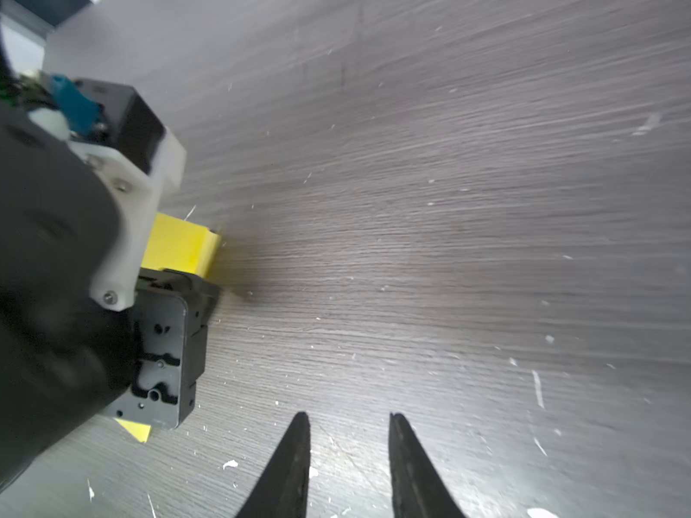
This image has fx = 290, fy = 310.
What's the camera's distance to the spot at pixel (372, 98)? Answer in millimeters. 214 millimetres
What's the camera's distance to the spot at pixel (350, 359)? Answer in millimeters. 196 millimetres
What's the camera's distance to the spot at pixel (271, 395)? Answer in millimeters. 221 millimetres
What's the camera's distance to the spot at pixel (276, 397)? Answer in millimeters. 219 millimetres
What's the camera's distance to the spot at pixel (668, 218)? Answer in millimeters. 134 millimetres
